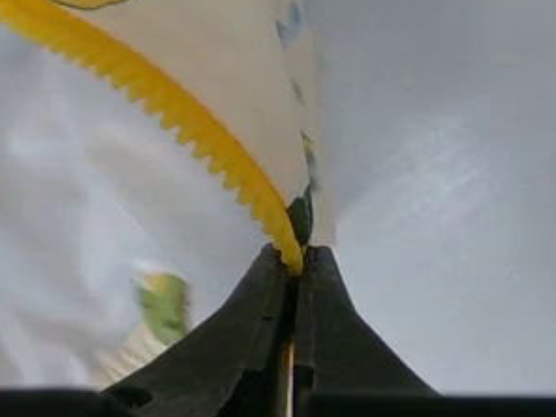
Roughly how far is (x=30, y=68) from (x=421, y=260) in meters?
0.175

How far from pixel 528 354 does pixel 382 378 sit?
0.287 meters

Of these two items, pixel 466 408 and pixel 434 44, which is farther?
pixel 434 44

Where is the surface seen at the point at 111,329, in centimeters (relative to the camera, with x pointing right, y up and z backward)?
(-6.4, -4.7, -29.4)

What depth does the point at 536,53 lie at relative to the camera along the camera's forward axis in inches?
11.48

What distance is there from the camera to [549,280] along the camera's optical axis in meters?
0.332

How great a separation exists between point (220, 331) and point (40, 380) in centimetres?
22.3

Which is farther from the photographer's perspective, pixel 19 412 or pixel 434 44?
pixel 434 44

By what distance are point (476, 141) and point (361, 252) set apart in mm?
67

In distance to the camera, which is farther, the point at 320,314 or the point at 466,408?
the point at 320,314

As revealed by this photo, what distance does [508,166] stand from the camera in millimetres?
308

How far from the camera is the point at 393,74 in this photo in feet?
0.942

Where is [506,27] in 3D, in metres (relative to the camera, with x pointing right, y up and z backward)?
(0.091, 0.073, -0.286)

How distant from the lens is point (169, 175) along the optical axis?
0.275m

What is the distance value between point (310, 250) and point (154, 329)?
168mm

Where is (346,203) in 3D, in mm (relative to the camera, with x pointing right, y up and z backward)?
(29, 2, -304)

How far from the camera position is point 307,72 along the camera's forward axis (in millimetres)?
279

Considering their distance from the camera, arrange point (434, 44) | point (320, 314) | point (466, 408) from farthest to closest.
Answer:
1. point (434, 44)
2. point (320, 314)
3. point (466, 408)

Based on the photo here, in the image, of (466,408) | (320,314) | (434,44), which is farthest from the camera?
(434,44)

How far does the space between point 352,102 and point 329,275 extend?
0.570 feet

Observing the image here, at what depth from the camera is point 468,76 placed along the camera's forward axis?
0.292m

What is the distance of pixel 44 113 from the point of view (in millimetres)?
267

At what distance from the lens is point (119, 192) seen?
0.914ft
